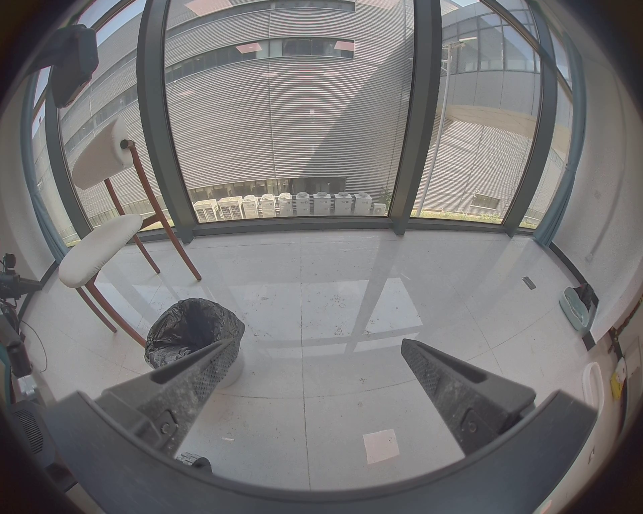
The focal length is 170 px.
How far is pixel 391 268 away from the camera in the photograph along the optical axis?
2.860ft

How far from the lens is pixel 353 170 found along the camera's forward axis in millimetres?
988

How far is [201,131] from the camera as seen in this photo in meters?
0.721

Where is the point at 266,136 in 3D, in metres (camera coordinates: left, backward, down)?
(0.308, -0.809, -0.669)

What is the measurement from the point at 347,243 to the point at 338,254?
0.383 feet

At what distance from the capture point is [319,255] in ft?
3.102

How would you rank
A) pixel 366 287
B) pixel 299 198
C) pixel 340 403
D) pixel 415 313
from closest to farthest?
pixel 340 403 → pixel 415 313 → pixel 366 287 → pixel 299 198

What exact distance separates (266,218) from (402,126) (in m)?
1.046

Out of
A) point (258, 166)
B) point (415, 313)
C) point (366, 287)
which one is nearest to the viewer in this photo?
point (415, 313)

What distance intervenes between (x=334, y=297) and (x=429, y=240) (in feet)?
2.722

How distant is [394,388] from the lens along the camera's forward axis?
454 mm

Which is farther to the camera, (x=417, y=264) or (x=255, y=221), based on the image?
(x=255, y=221)

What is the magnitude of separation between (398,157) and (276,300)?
1079 mm

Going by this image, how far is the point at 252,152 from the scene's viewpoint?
33.81 inches

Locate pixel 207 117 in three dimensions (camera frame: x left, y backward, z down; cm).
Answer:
(62.9, -68.0, -77.0)

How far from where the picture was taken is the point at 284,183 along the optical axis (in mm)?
1007

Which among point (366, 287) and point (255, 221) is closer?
point (366, 287)

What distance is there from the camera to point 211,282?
775mm

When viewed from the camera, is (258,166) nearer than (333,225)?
Yes

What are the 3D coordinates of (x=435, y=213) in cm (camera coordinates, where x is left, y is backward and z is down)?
(-90.0, -120.7, -35.0)

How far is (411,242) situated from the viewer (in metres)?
1.053

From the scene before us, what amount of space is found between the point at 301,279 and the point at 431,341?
0.621 metres

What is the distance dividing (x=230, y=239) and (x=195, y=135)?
0.679 metres
